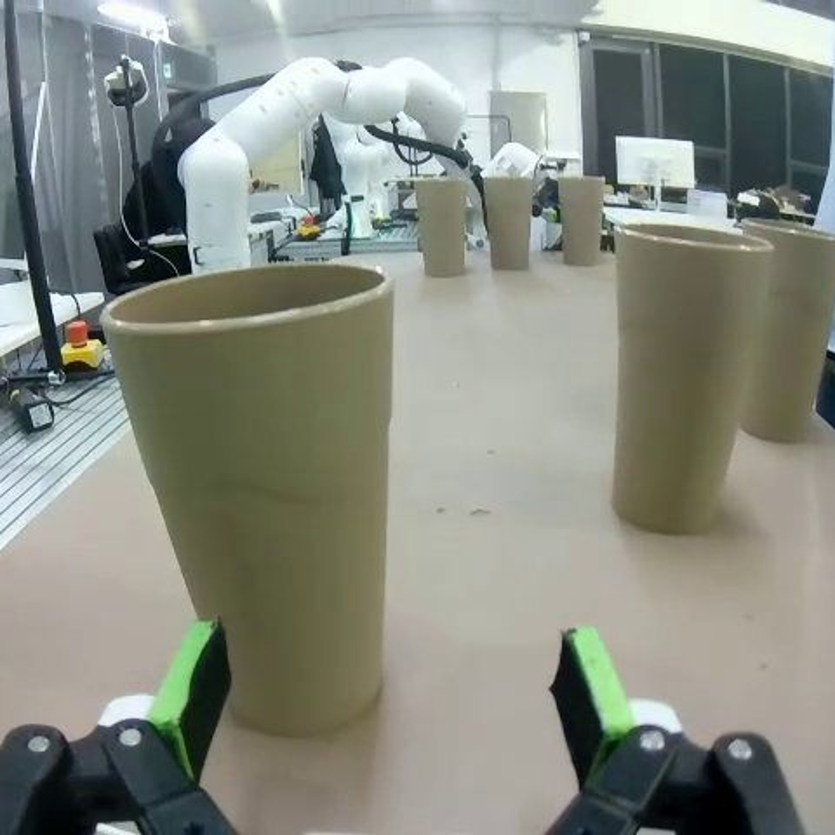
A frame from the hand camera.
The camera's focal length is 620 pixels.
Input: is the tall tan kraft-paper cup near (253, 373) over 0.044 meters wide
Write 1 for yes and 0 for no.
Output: 1
